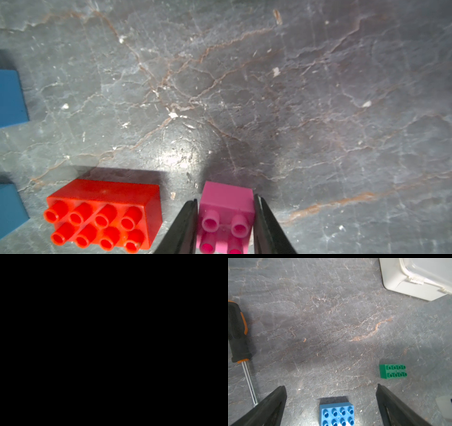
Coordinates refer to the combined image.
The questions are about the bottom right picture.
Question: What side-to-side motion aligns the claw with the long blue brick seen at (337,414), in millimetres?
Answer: My estimate is 13 mm right.

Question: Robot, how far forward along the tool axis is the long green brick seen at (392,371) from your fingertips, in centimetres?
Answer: About 10.8 cm, forward only.

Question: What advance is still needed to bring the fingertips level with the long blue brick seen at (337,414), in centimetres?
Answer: 3.0 cm or so.

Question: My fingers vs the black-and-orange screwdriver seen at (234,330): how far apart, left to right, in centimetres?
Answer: Roughly 14.6 cm left.

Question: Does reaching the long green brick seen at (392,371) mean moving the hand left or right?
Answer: My answer: right.

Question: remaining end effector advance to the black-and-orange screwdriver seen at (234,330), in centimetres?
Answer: 7.2 cm along the approach axis.

